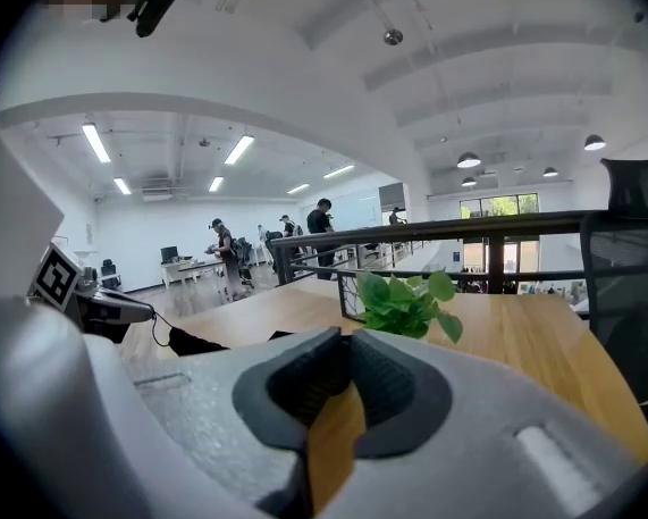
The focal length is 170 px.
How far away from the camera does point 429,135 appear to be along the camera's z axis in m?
3.359

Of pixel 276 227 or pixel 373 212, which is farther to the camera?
pixel 276 227

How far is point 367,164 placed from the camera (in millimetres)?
2768

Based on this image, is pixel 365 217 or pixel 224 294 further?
pixel 365 217

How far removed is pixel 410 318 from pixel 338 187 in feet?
19.125

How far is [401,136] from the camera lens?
3.441 meters

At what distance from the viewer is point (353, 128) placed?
2.141 metres

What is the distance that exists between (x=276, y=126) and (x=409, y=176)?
3.779 m

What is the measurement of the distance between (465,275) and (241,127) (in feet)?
14.542

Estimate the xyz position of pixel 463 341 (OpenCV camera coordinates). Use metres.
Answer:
(0.300, 0.188, 0.292)

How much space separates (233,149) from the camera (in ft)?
8.987

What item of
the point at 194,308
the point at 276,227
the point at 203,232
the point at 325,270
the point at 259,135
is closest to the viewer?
the point at 325,270

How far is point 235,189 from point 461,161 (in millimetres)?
6472

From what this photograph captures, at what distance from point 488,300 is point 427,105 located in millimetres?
4306

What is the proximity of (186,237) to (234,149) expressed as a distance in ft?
11.174

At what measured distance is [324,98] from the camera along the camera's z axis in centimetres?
168.4

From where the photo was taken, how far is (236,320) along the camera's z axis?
592mm

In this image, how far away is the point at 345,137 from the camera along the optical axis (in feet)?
6.683

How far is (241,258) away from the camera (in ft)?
10.431

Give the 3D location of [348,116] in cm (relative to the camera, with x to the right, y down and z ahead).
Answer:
(32.3, -211.5, 204.4)

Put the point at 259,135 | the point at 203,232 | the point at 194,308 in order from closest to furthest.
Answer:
the point at 194,308
the point at 259,135
the point at 203,232

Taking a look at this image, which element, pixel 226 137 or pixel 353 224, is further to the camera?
pixel 353 224

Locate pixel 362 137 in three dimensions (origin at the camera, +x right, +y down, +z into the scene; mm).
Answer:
(580, -1932, 2308)
